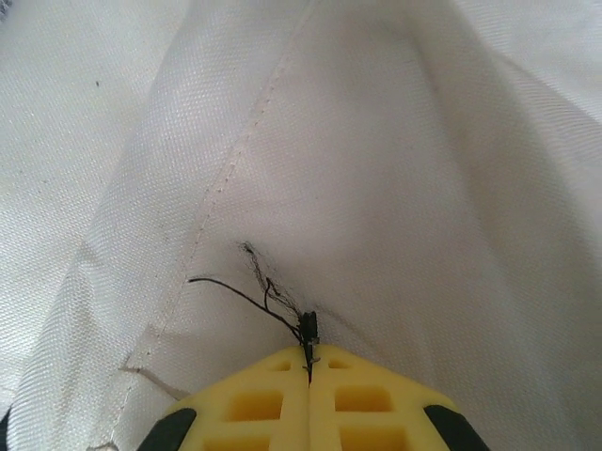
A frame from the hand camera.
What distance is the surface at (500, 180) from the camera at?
The surface at (500, 180) has a depth from the camera of 10.8 cm.
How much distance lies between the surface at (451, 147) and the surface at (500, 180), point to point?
Going straight from the surface at (451, 147) to the surface at (500, 180) covers 1.7 cm.
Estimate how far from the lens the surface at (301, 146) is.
The photo places the surface at (301, 146) at a depth of 10.7 cm.
